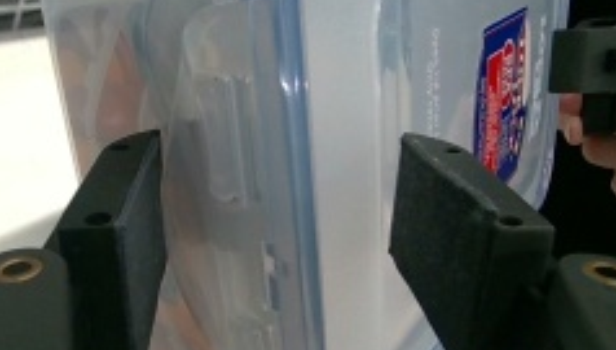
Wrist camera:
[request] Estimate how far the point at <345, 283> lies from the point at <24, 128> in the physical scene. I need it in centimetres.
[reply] 38 cm
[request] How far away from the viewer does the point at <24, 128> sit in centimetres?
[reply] 43 cm
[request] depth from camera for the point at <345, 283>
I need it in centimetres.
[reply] 14 cm
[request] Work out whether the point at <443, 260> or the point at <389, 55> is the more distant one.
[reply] the point at <389, 55>
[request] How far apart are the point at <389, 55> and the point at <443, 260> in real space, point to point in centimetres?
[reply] 7 cm
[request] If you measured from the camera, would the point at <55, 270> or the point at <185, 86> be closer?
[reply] the point at <55, 270>
